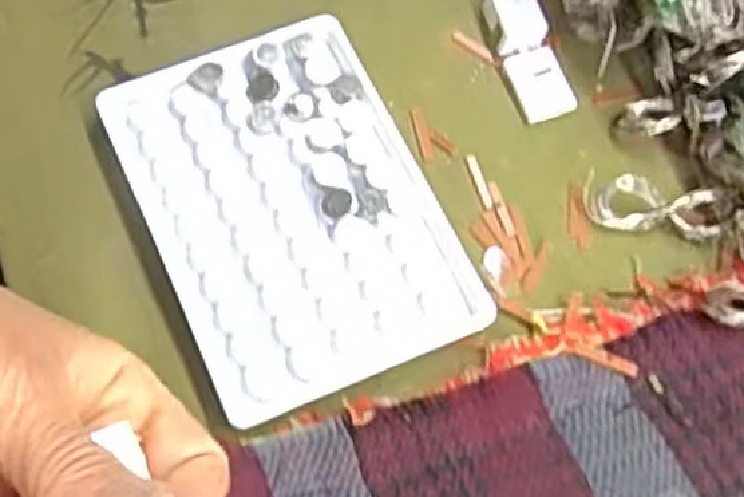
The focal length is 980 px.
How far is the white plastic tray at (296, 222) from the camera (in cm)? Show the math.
Opposite edges: (223, 47), (367, 381)
Real size ≈ 12.5 cm
Size in pixels = √((367 - 223)² + (381 - 47)²) = 364 px
Distance from the camera = focal length · real size / size in pixels = 980 · 12.5 / 364 = 33.7 cm
